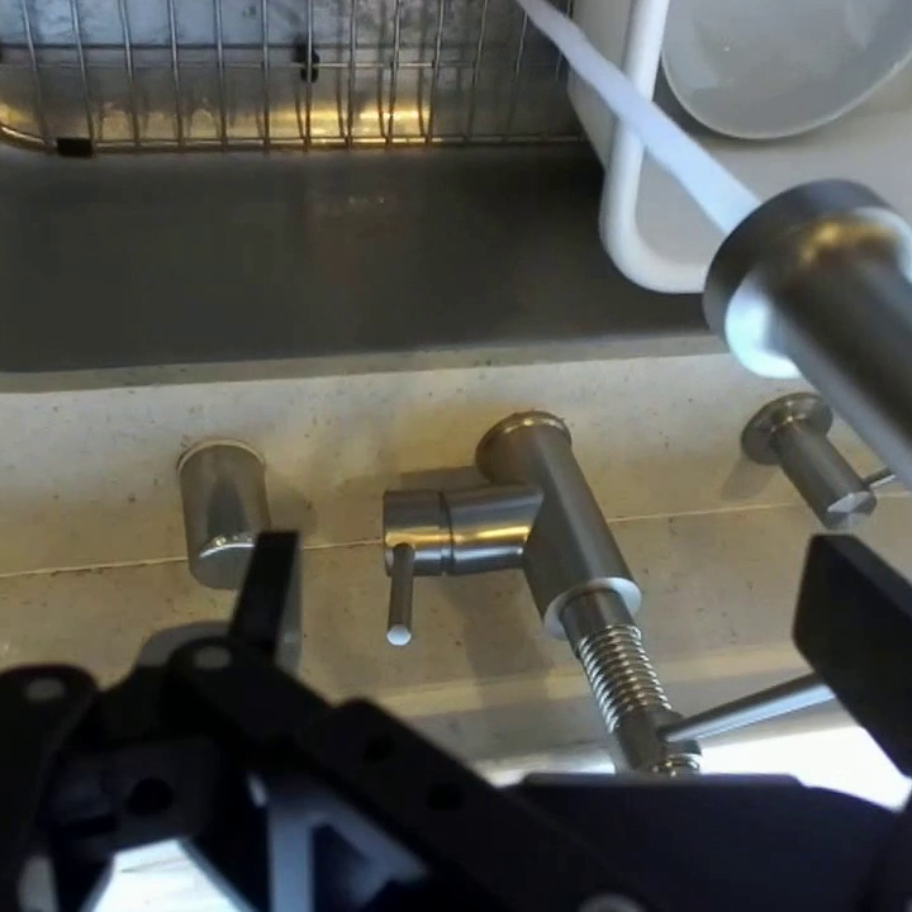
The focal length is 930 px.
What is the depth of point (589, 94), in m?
0.53
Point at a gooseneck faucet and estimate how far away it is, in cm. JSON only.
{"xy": [513, 523], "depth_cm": 45.4}
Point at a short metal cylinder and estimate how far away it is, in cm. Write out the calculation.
Pixel: (221, 464)
Edge pixels: (184, 519), (268, 510)
Size in pixels = √((268 − 184)² + (519 − 510)²) = 84 px
True size ≈ 4.1 cm
Distance = focal length × true size ÷ size in pixels = 930 × 4.1 ÷ 84 = 45.4 cm
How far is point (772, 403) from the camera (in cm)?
52.8
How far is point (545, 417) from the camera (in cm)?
50.1
